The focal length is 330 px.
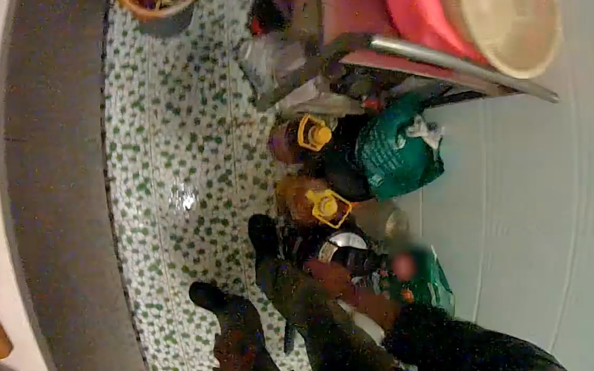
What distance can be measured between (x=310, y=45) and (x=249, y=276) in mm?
806

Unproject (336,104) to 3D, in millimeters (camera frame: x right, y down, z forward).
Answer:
(117, -243, 953)

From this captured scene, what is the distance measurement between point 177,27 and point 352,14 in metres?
0.61

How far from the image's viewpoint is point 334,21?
2.735ft

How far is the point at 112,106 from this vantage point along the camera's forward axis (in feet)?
3.14

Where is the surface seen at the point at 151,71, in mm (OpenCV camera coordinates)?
(-494, -397, 997)

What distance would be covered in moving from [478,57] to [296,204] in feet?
2.75

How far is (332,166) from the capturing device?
3.643 ft

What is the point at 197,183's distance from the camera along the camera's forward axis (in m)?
1.09

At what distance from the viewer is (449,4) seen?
15.82 inches

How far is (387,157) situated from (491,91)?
39.8cm

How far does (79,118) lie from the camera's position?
855 millimetres

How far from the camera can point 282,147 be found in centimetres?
116.0

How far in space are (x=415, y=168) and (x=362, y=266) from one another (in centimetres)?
36.4

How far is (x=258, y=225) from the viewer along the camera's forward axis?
118.0 centimetres

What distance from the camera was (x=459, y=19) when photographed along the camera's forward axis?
1.318 ft

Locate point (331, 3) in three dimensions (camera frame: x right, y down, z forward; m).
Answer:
(0.098, -0.523, 0.831)
